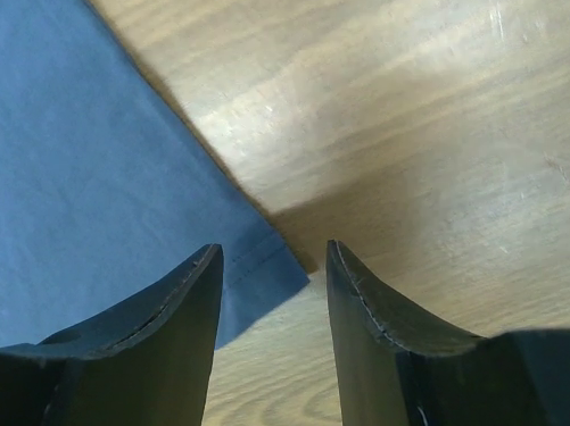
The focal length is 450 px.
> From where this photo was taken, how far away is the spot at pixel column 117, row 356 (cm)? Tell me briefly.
About 6.0 centimeters from the camera.
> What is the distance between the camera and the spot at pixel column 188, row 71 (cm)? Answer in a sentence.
I'd say 16.0 centimeters.
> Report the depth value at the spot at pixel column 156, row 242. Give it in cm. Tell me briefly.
Estimated at 18.2 centimeters.
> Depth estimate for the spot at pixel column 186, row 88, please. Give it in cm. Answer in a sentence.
The spot at pixel column 186, row 88 sits about 16.2 centimeters away.
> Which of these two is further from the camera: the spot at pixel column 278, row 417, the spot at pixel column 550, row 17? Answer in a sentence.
It would be the spot at pixel column 278, row 417.
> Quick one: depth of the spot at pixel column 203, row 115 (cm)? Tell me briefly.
16.3 centimeters or so.
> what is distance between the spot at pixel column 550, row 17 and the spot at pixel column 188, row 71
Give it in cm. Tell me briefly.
roughly 11.8 centimeters
